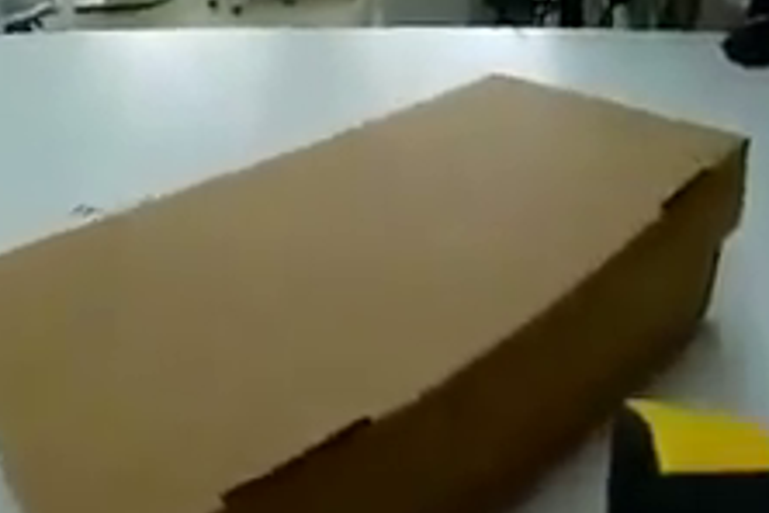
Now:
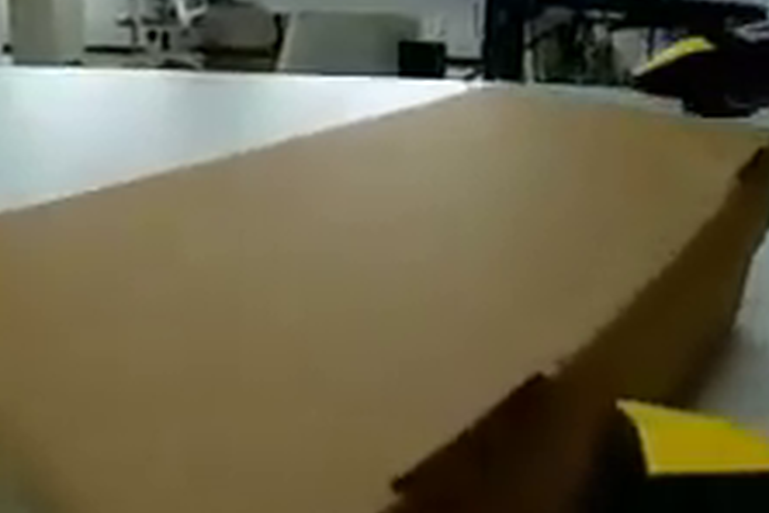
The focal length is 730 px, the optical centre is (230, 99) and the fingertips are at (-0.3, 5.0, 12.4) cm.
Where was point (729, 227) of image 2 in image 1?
[676, 234]
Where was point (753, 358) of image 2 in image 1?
[718, 342]
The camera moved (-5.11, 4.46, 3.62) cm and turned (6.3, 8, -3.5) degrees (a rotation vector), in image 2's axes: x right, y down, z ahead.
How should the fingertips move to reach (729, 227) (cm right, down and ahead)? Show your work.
Same point in image 1: (676, 234)
Lens distortion: too large to triangulate
Estimated depth ≈ 19.5 cm
Right of the camera ≈ 16.3 cm
Down from the camera ≈ 4.2 cm
From the fingertips = (right, down, depth) - fingertips = (16.3, 4.2, 19.5) - (-0.3, 5.0, 12.4) = (16.6, -0.8, 7.1) cm
Between the fingers? no
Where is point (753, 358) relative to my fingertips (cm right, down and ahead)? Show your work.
Same point in image 1: (718, 342)
Lens distortion: too large to triangulate
Estimated depth ≈ 23.7 cm
Right of the camera ≈ 22.3 cm
Down from the camera ≈ 11.0 cm
From the fingertips = (right, down, depth) - fingertips = (22.3, 11.0, 23.7) - (-0.3, 5.0, 12.4) = (22.6, 6.0, 11.3) cm
Between the fingers? no
